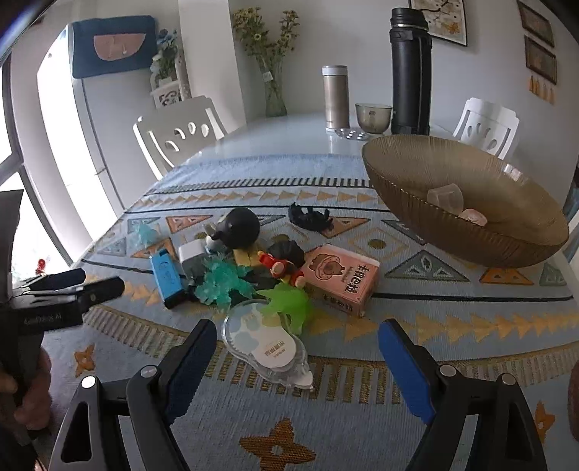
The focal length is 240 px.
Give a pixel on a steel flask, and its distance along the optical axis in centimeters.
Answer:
(335, 96), 54.7 centimeters

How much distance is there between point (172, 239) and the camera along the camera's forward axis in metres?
0.27

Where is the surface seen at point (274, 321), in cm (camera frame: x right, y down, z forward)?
(-1.0, 5.7, 15.0)

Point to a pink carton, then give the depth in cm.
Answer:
[341, 280], 16.7 cm

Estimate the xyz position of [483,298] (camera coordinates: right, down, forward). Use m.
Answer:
(0.171, 0.051, 0.151)

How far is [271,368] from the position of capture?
0.405ft

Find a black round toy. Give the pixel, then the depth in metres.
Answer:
[242, 228], 0.195 metres

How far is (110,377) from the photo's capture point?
128 millimetres

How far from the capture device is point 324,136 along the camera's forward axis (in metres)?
0.56

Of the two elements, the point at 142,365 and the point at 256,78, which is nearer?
the point at 142,365

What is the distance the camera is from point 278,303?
14.9 cm

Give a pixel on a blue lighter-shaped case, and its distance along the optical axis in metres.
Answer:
(167, 278), 0.200 metres

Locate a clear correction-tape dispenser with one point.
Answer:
(268, 349)

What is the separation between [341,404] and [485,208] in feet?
1.03

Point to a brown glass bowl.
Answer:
(465, 213)

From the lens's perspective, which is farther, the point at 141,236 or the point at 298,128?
the point at 298,128

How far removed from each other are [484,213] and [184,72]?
110.0 centimetres

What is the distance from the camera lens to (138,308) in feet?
0.62

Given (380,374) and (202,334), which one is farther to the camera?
(380,374)

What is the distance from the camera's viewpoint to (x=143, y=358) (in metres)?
0.15

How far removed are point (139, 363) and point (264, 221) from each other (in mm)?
200

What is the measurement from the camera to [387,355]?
0.09 m

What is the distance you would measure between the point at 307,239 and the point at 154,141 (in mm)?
652
